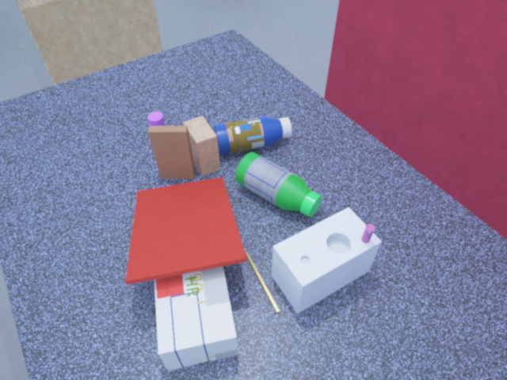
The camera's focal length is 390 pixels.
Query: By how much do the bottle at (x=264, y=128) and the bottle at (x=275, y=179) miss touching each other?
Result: 0.030 meters.
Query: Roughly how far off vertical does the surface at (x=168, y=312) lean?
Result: 90 deg.
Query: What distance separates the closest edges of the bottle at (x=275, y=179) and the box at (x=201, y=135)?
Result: 0.041 meters.
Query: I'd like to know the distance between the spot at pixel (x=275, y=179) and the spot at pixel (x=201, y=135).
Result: 0.114 meters.
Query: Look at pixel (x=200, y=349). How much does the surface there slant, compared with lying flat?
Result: 90 deg.
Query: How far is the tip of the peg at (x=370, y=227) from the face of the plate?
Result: 0.022 meters.
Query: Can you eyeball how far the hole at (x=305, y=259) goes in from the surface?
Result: 0.004 meters.
